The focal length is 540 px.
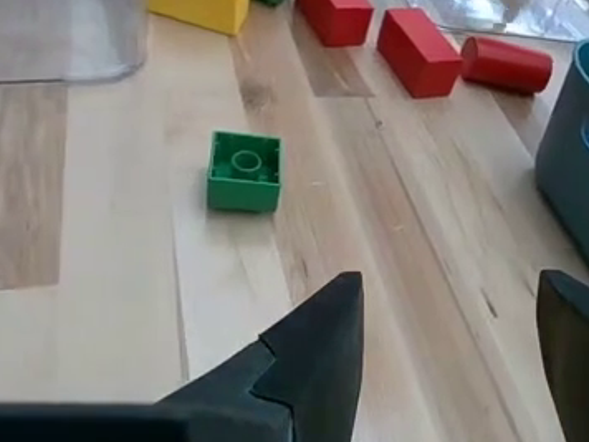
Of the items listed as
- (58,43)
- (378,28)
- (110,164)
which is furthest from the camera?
(378,28)

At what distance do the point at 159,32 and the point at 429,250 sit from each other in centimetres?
21.6

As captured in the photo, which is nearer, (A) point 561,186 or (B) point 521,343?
(B) point 521,343

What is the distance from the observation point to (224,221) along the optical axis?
262 mm

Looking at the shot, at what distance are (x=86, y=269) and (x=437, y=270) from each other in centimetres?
15.5

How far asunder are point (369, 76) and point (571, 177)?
149 millimetres

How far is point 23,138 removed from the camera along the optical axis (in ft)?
0.91

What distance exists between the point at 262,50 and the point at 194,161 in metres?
0.11

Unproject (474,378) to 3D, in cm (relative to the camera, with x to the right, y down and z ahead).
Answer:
(7.8, 6.9, 22.6)

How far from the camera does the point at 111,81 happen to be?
1.024 feet

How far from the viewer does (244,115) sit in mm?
312

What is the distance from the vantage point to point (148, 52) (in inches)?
13.14

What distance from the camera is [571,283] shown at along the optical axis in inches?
3.54

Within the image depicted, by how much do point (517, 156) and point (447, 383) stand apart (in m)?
0.17

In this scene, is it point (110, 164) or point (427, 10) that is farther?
point (427, 10)

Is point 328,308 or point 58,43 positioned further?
point 58,43

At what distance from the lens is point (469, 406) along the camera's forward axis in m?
0.22

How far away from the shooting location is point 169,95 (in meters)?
0.31

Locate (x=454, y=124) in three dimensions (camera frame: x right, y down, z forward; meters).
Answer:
(0.104, -0.063, 0.337)

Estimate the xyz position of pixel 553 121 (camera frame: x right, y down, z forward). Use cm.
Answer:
(14.8, -5.7, 28.6)

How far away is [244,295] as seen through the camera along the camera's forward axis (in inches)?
9.39

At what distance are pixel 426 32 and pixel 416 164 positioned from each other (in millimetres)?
105

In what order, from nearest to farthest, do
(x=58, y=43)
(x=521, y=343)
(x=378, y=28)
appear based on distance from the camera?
(x=521, y=343) < (x=58, y=43) < (x=378, y=28)
